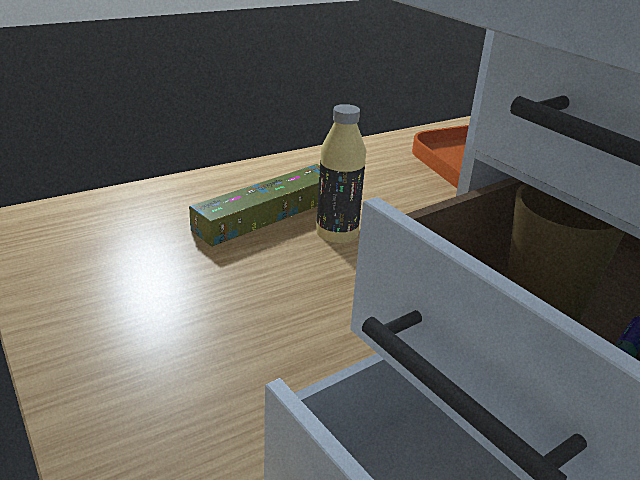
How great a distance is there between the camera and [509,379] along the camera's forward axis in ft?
1.112

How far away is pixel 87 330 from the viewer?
2.085 ft

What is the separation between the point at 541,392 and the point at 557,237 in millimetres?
116

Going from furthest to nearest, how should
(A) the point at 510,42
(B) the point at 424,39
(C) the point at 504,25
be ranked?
(B) the point at 424,39
(A) the point at 510,42
(C) the point at 504,25

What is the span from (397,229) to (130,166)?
8.503 feet

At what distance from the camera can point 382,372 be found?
488 millimetres

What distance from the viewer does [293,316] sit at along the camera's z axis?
67.1 centimetres

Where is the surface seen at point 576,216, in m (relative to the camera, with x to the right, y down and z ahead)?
(0.182, -0.017, 0.457)

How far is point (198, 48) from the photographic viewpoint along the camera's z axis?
14.400 feet

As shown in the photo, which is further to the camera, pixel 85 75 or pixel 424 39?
pixel 424 39

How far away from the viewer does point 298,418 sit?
15.80 inches

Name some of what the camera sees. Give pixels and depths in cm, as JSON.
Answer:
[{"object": "box", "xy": [255, 206], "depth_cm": 79.6}]

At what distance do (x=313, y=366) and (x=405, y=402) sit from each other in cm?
11.0

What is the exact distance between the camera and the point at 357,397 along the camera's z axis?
483 mm

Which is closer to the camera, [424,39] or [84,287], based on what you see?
[84,287]

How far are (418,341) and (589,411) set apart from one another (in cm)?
11.5

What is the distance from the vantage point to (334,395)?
0.463 meters

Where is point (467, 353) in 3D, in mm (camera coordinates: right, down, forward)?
(83, 64, 360)
